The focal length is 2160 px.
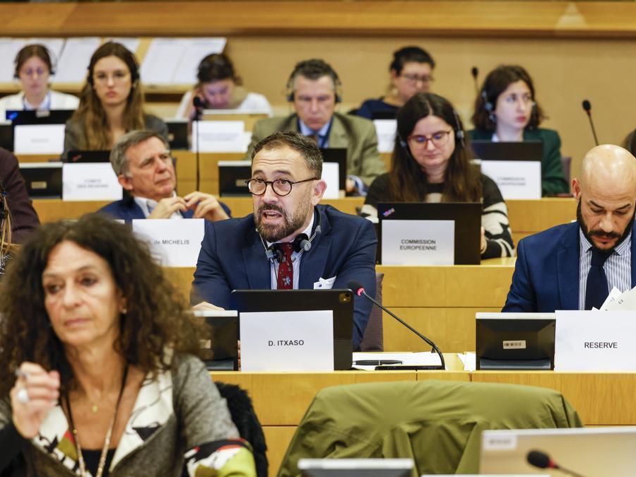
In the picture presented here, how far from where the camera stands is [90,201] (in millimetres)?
10372

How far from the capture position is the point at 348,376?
18.9 feet

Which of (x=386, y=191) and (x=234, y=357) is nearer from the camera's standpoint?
(x=234, y=357)

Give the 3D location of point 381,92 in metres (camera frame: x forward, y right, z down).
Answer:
(16.97, 0.50, -1.14)

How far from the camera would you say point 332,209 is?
24.4 feet

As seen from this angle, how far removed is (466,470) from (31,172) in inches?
251

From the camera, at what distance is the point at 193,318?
470cm

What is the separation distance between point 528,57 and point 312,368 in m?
11.0

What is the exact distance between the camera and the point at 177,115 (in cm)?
1567

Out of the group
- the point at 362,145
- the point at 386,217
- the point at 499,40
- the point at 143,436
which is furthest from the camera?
the point at 499,40

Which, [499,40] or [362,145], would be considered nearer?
[362,145]

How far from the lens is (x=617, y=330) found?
18.7 ft

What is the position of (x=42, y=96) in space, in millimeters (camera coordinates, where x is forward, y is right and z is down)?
(14702, -1872, -966)

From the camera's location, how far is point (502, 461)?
3899 millimetres

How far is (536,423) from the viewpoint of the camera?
181 inches

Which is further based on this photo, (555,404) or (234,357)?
(234,357)

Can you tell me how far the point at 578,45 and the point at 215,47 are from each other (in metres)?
2.80

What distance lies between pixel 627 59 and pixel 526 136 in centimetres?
408

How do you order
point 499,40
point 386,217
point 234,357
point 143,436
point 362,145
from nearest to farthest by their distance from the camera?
point 143,436
point 234,357
point 386,217
point 362,145
point 499,40

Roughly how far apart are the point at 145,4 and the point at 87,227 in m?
12.9

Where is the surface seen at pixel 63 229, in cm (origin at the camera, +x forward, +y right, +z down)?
(439, -52, -2)

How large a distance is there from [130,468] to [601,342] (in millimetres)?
1800

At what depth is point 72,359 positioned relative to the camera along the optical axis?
4468 mm
